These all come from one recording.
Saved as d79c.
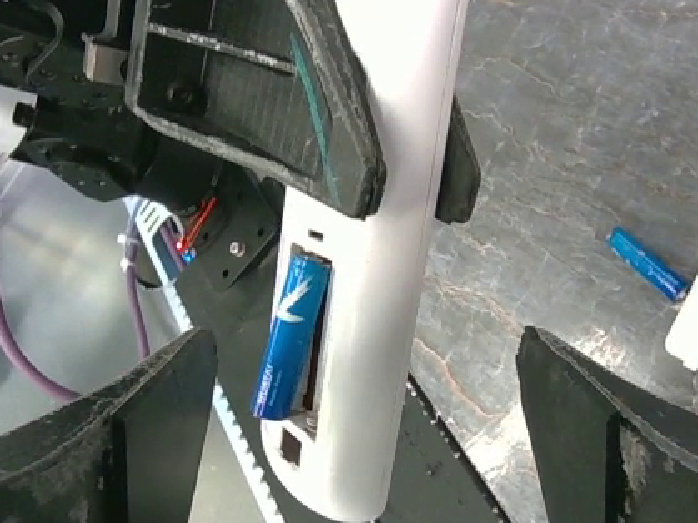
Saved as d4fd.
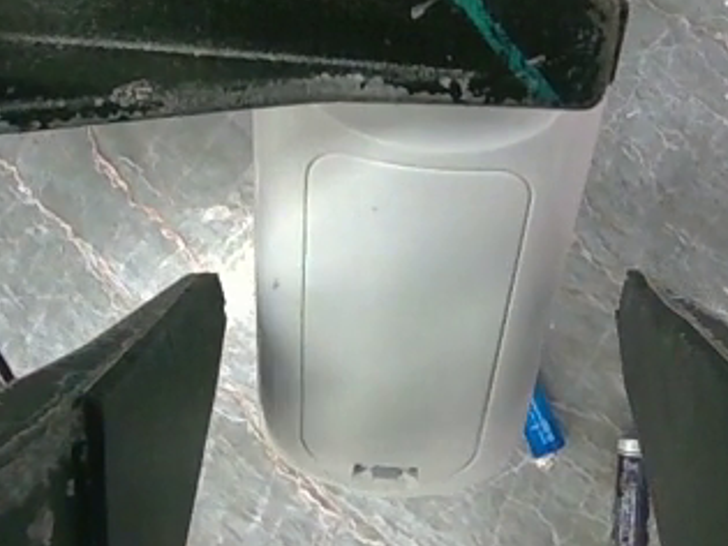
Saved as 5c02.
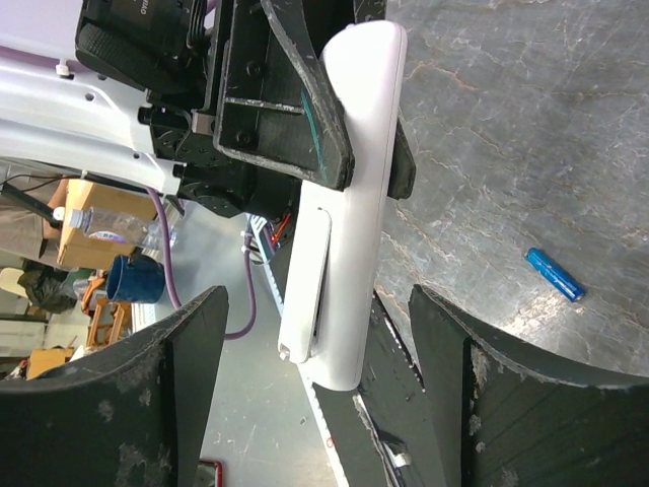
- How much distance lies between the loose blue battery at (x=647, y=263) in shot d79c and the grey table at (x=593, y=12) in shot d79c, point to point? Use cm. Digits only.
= 14.4
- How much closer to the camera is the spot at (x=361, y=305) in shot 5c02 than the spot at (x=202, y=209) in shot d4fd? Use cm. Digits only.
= 14.5
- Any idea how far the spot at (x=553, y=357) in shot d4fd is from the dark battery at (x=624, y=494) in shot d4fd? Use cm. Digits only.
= 4.3
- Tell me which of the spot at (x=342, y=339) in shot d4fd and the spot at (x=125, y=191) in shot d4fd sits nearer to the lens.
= spot at (x=342, y=339) in shot d4fd
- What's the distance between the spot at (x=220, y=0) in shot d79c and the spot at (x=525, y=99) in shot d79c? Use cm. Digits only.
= 22.7
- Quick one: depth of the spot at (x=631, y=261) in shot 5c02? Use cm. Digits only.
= 23.1
